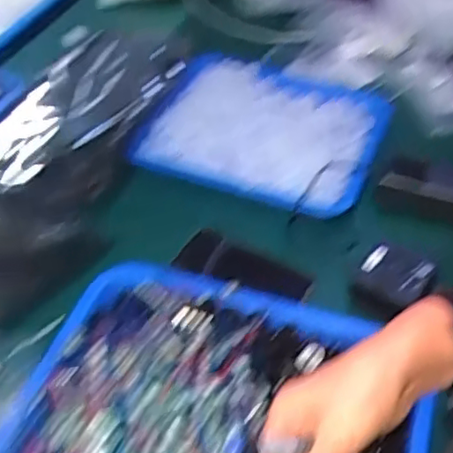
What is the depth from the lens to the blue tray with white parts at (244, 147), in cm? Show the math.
Edges: (155, 112), (369, 172)
Actual size across the line of sight ≈ 30.6 cm
Size in the image = √((369 - 155)² + (172 - 112)²) = 222 px
Focal length ≈ 620 px
Distance = focal length × actual size / size in the image = 620 × 30.6 / 222 = 85.5 cm
